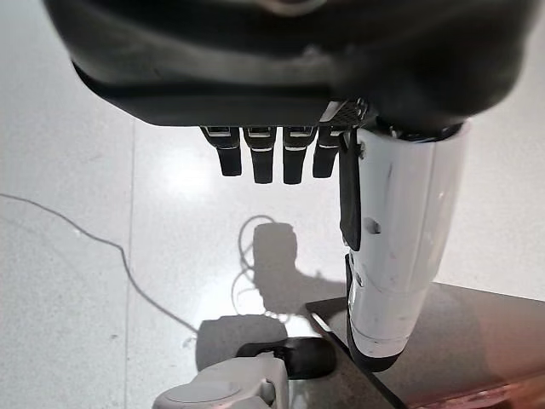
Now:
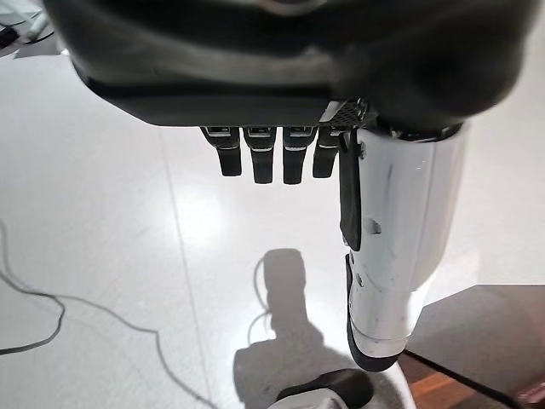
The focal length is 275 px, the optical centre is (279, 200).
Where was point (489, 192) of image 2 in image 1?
[474, 190]
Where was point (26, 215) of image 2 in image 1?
out of view
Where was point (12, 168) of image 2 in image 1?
out of view
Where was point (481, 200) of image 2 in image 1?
[463, 196]
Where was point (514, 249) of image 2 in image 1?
[484, 254]
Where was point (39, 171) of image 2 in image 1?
out of view
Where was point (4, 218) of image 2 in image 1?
out of view
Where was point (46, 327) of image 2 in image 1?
out of view
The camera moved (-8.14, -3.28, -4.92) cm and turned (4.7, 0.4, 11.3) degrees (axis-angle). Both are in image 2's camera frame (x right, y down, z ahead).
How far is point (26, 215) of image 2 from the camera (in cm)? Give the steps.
In image 1: out of view, so can't triangulate
Depth by eye ~ 61.1 cm
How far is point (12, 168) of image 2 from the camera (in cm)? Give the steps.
In image 1: out of view, so can't triangulate
Depth by eye ~ 65.4 cm
